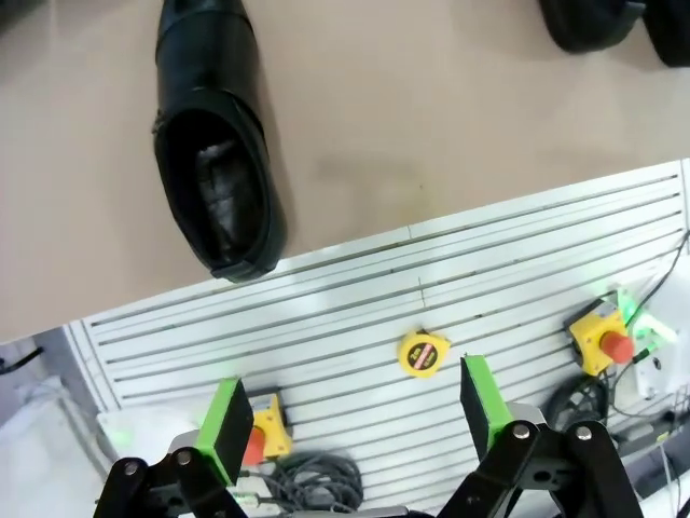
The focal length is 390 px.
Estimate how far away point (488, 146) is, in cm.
31.9
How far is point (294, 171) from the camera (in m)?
0.318
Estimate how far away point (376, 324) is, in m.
0.498
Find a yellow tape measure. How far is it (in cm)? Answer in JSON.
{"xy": [423, 352], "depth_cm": 48.6}
